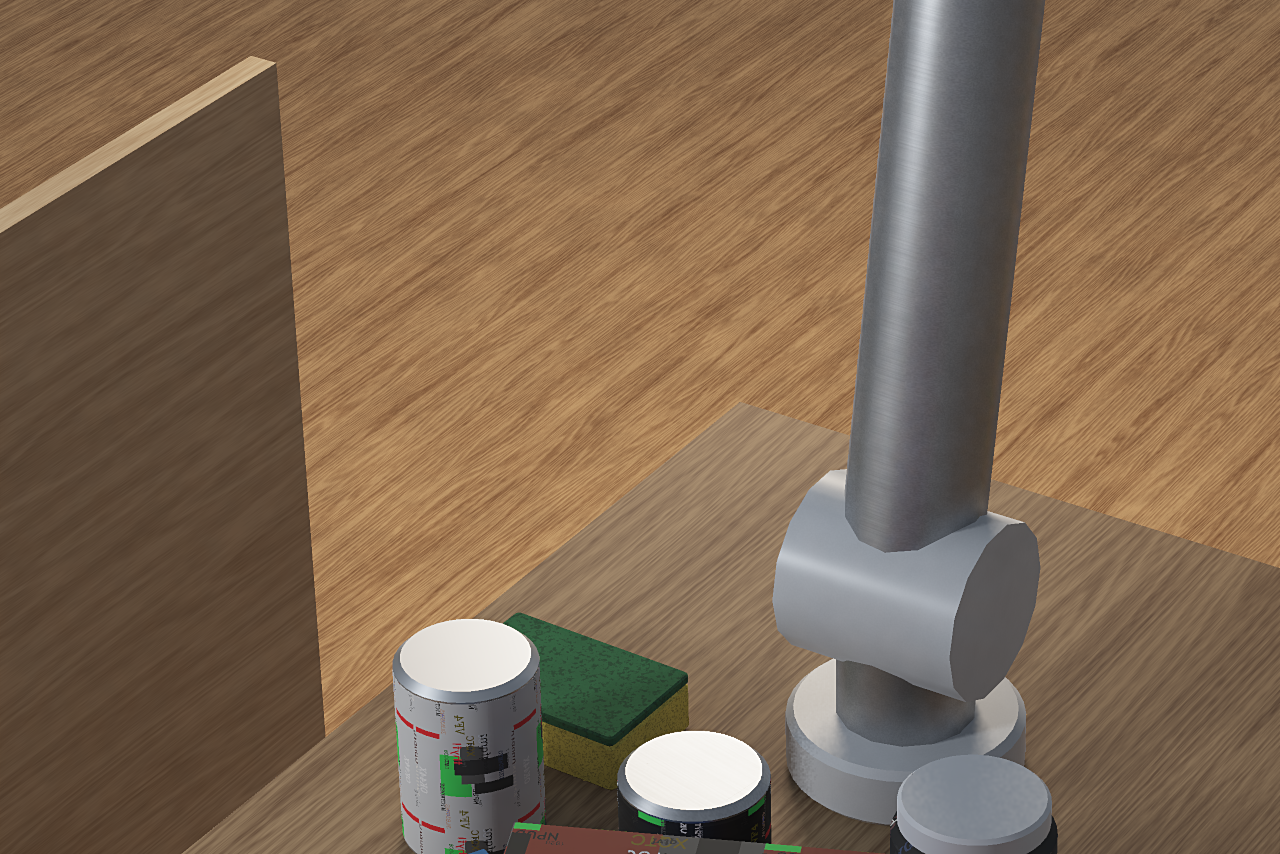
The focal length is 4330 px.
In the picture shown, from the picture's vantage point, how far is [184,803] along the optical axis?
2844mm

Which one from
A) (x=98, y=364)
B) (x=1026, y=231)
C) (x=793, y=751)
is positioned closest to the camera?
(x=793, y=751)

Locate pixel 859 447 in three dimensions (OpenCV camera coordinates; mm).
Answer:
(110, 10, 2173)

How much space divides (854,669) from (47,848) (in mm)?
717

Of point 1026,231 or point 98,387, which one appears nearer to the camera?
point 98,387

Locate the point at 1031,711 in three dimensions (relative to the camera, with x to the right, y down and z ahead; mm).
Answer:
(209, 152, 2311)

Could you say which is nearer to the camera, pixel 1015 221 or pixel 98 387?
pixel 1015 221

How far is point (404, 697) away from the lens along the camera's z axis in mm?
2159

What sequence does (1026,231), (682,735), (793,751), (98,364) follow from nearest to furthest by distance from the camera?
1. (682,735)
2. (793,751)
3. (98,364)
4. (1026,231)

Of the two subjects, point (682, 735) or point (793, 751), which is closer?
point (682, 735)

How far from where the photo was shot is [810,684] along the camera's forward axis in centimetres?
227.6

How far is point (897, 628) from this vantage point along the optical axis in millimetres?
2171

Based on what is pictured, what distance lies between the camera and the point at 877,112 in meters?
4.712

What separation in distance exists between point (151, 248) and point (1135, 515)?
1.546 m

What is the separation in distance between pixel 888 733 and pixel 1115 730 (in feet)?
0.470

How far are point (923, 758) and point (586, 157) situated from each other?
247.1cm

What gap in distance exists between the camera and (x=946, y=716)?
2222 mm

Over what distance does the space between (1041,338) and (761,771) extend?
2.235 metres

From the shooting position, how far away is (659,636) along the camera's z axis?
2.382m

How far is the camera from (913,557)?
2.168m

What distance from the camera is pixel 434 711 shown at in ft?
7.048

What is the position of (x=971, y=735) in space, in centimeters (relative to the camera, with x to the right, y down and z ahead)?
(17.1, 15.9, 223.2)

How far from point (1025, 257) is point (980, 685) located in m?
2.250
